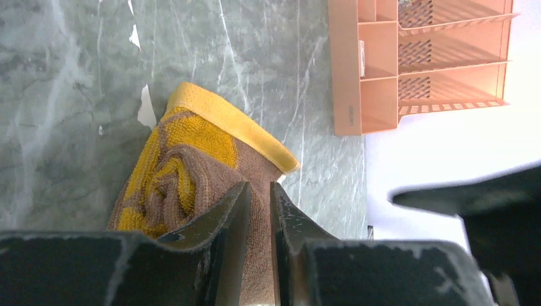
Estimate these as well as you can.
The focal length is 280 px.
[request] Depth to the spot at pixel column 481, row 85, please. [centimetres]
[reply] 58.2 centimetres
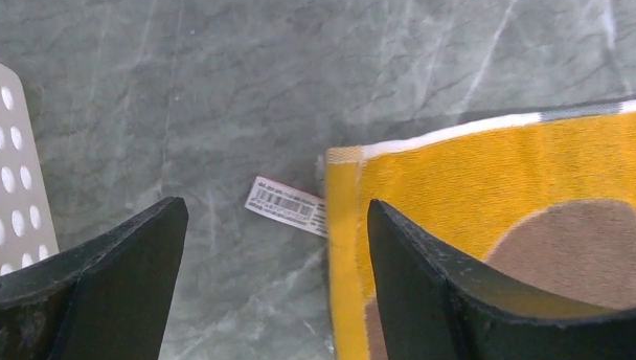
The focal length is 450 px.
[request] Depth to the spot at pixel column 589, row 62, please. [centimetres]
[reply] 23.4 centimetres
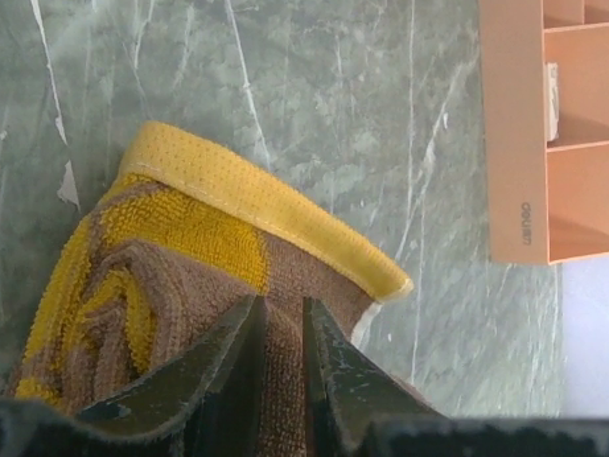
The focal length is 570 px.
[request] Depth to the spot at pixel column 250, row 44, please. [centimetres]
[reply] 20.0 centimetres
